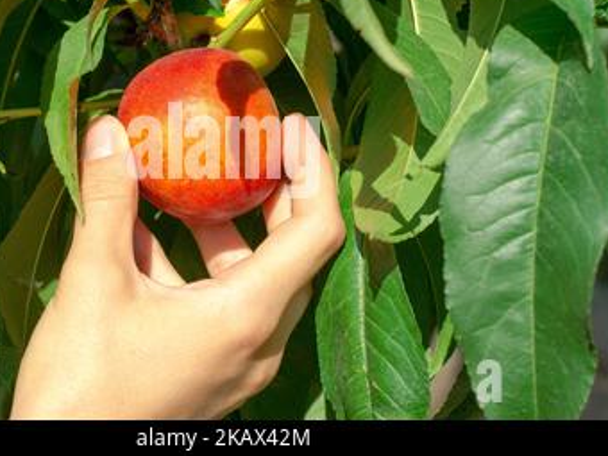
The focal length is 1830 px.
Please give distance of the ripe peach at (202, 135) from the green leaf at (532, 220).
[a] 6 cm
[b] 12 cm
[b]
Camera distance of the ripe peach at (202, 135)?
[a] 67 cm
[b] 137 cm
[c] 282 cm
[a]
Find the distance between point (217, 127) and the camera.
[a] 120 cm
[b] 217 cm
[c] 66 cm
[c]
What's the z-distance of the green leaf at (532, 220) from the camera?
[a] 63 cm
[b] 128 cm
[a]
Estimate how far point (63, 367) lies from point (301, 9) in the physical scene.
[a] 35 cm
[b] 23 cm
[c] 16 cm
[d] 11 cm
[c]
